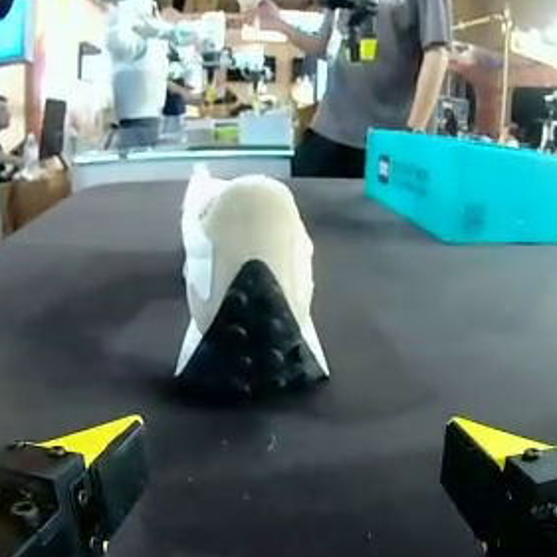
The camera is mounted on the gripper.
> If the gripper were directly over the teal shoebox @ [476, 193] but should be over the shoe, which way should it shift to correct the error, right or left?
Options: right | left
left
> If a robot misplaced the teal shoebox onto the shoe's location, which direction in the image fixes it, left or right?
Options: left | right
right
